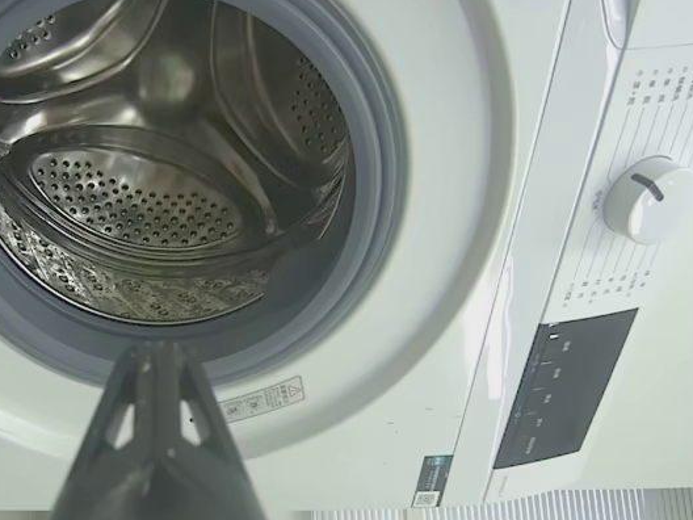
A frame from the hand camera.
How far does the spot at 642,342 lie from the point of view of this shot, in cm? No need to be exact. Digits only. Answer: 61
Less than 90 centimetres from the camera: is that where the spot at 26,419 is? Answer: Yes.
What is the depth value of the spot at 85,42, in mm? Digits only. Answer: 728
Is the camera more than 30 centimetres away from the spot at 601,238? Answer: Yes.
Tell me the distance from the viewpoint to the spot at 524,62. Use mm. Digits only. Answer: 448
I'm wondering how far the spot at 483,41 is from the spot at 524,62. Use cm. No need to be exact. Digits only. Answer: 3
